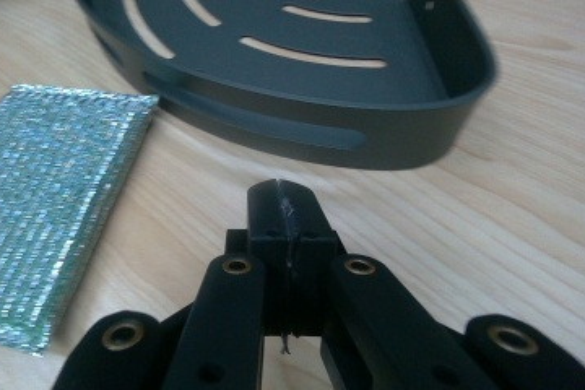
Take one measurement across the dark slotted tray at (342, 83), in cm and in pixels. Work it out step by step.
True size ≈ 16.5 cm
Edge pixels: (135, 84), (489, 84)
Size in the image = 489 − 135 = 354 px
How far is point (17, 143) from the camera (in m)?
0.173
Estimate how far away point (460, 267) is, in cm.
13.9
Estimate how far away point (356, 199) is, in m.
0.159
